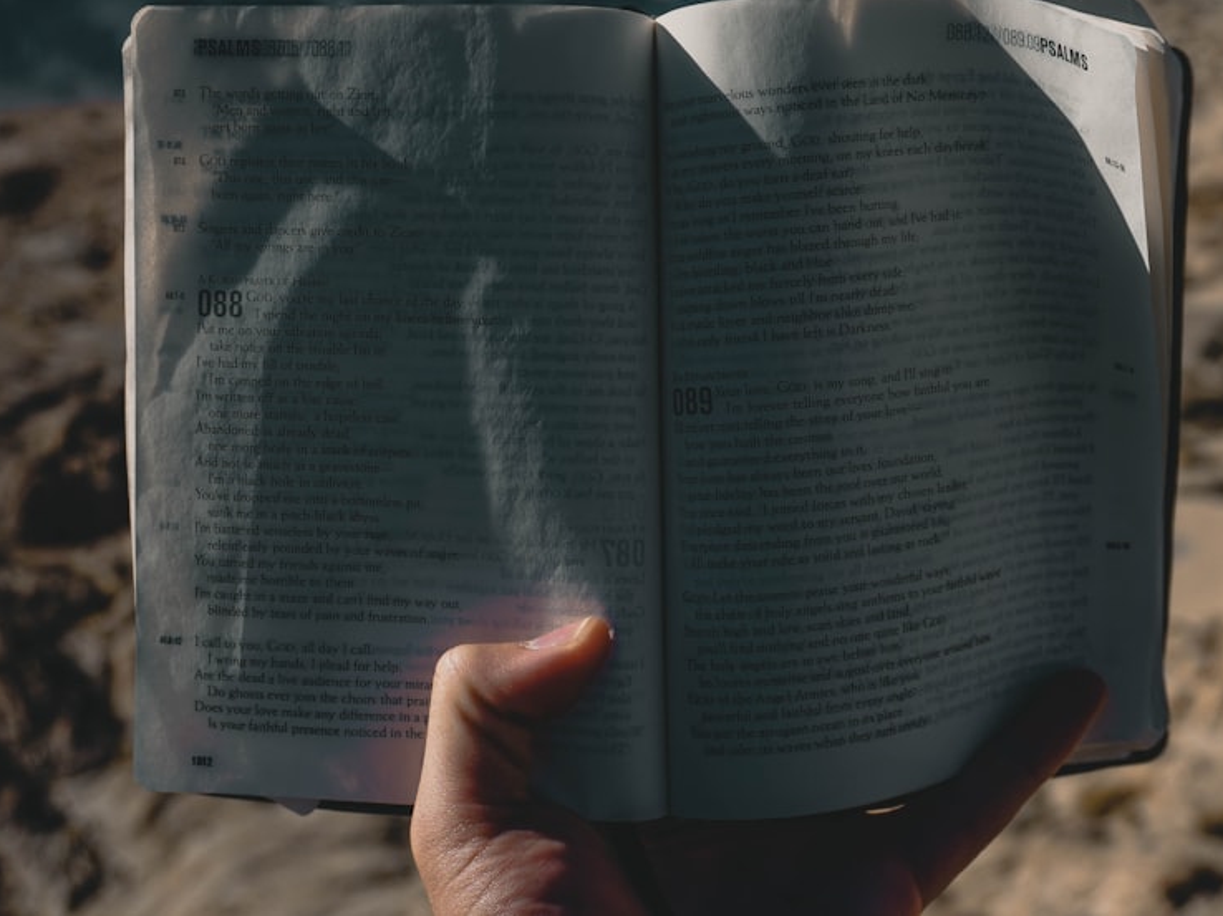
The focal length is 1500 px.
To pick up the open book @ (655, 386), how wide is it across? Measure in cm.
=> around 25.0cm
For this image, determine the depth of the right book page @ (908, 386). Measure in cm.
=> around 35.8cm
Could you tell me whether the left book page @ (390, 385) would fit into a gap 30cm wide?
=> yes
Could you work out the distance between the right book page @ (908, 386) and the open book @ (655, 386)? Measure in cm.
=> around 6.0cm
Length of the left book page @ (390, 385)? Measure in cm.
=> around 19.2cm
